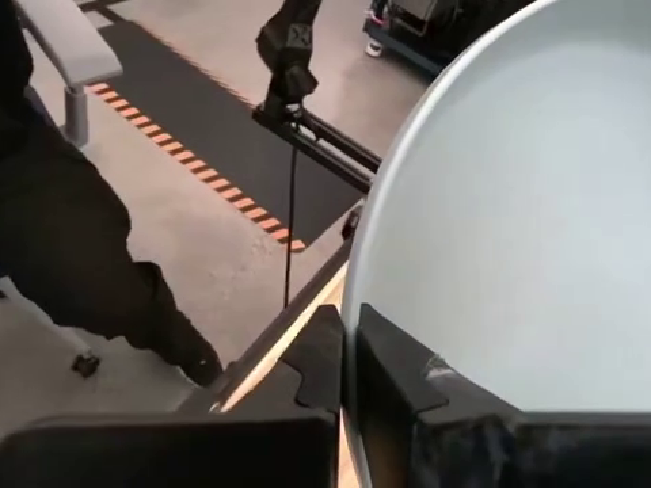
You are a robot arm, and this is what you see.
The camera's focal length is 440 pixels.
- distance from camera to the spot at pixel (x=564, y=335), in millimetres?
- It's about 147 mm away.
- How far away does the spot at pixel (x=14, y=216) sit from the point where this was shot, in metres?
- Depth: 0.631 m.
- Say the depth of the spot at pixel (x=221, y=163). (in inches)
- Approximately 66.1 in.
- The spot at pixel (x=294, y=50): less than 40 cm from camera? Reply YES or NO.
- NO
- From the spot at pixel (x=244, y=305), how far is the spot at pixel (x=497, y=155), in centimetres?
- Approximately 127.6 cm.
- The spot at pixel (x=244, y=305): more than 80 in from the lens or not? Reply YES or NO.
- NO
